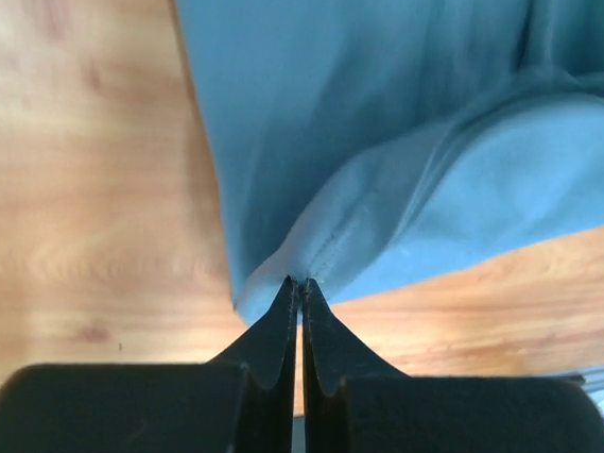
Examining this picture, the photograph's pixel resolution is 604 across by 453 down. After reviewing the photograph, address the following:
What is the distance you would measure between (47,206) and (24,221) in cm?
1.2

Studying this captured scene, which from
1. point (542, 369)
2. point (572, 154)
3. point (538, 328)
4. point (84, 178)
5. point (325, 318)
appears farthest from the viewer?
point (542, 369)

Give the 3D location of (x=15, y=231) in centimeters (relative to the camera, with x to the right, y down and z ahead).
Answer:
(-12.6, 0.2, 18.0)

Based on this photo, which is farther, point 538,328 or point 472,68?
point 538,328

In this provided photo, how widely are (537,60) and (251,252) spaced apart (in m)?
0.169

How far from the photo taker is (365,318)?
12.24 inches

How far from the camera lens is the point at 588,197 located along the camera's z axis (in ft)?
0.742

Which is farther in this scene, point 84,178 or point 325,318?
point 84,178

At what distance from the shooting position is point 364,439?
30 mm

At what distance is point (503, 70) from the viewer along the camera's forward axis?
19.9cm

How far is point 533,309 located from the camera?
0.401m

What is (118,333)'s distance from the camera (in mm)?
235

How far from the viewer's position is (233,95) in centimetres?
17.1

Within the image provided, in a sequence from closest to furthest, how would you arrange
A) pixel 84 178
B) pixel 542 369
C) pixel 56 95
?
pixel 56 95
pixel 84 178
pixel 542 369

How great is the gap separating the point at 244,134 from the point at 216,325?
133 mm

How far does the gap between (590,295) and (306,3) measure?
434 millimetres

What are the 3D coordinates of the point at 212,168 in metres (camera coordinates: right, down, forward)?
(-0.042, -0.027, 0.196)

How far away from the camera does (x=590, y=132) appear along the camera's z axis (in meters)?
0.198

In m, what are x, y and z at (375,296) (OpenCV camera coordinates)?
(0.053, 0.050, 0.299)

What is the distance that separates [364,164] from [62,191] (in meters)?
0.131

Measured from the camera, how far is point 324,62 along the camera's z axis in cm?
17.3

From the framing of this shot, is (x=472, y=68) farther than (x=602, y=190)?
No

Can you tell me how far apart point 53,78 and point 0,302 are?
116 mm
